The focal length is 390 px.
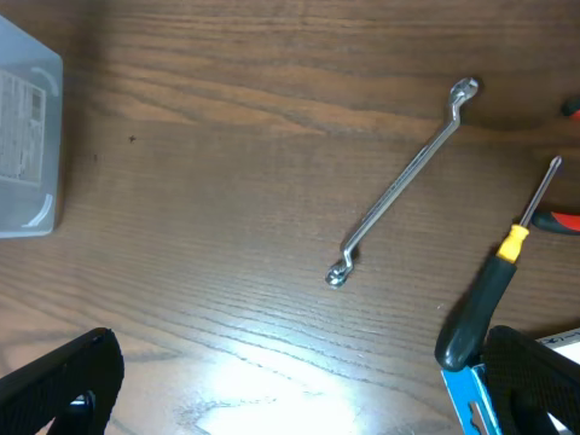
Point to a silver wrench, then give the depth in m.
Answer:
(402, 181), 0.267 m

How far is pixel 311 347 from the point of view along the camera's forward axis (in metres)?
0.276

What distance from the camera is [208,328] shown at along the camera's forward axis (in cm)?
29.6

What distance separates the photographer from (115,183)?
1.070 ft

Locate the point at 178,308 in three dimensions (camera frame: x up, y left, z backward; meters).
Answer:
(-0.070, 0.086, -0.304)

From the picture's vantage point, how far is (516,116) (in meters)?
0.252

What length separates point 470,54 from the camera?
262 millimetres

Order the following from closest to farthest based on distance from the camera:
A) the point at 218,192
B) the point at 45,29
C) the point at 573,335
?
the point at 573,335 < the point at 218,192 < the point at 45,29

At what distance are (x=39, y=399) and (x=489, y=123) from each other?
27.4 centimetres

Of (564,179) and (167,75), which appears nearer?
(564,179)

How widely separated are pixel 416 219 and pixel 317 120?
0.100 meters

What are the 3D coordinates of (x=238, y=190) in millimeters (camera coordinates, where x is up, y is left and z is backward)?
(21, 39, -298)

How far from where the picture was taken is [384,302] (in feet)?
0.869

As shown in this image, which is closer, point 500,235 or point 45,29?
point 500,235

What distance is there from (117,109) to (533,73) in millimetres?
314

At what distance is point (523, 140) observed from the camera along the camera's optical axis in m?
0.250

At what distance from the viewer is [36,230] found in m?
0.318

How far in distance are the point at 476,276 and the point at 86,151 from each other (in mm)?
321
